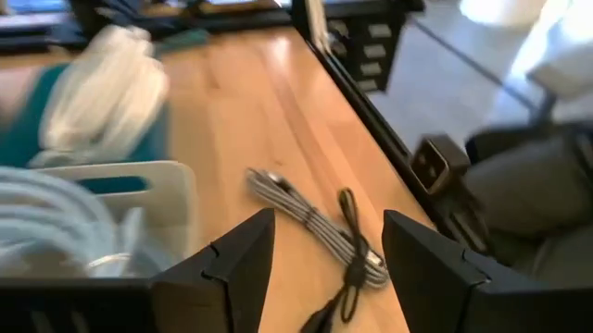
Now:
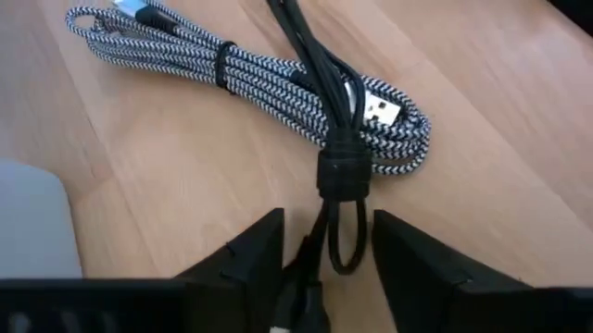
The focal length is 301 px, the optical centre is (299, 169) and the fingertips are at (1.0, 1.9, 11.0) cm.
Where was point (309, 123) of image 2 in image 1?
[342, 253]
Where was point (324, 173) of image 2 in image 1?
[348, 272]
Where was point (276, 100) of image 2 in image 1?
[330, 239]
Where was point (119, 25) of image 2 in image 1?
[265, 180]
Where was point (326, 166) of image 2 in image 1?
[350, 270]
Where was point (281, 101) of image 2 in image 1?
[332, 240]
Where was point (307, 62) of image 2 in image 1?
[352, 230]
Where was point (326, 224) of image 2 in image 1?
[343, 294]
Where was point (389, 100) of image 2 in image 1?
[377, 256]
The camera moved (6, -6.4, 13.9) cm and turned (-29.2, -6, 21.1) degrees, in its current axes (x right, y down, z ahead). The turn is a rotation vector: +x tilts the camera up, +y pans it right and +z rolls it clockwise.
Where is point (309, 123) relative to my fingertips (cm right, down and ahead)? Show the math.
Match in image 1: (342, 253)
Lens distortion: small
Corrected for the turn = (342, 253) rotated by (29.2, 6, -21.1) degrees = (374, 72)
Shift in x = 374 - 309 = 65 px
Pixels from centre = 374 - 299 = 75 px
Depth = (focal length * move right - pixels from centre * move ahead) / shift = (301 * 6 - 75 * 13.9) / 65 = (1806 - 1042.5) / 65 = 763.5 / 65 = 11.7 cm
Right of the camera = (x - centre x) * depth / focal length = (309 - 299) * 11.7 / 301 = 0.4 cm
Down from the camera = (y - centre y) * depth / focal length = (123 - 169) * 11.7 / 301 = -1.8 cm
Offset = (right, down, depth) - fingertips = (0.4, -1.8, 11.7) - (1.0, 1.9, 11.0) = (-0.6, -3.7, 0.7) cm
Between the fingers? no
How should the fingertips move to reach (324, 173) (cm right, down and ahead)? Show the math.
Match in image 1: (348, 272)
Lens distortion: small
Corrected for the turn = (348, 272) rotated by (29.2, 6, -21.1) degrees = (385, 87)
Shift in y = 87 - 173 = -86 px
Pixels from centre = 87 - 169 = -82 px
Depth = (focal length * move down - pixels from centre * move ahead) / shift = (301 * (-6.4) - (-82) * 13.9) / (-86) = (-1926.4 - (-1139.8)) / (-86) = -786.6 / (-86) = 9.1 cm
Right of the camera = (x - centre x) * depth / focal length = (324 - 299) * 9.1 / 301 = 0.8 cm
Down from the camera = (y - centre y) * depth / focal length = (173 - 169) * 9.1 / 301 = 0.1 cm
Offset = (right, down, depth) - fingertips = (0.8, 0.1, 9.1) - (1.0, 1.9, 11.0) = (-0.2, -1.8, -1.9) cm
Between the fingers? no
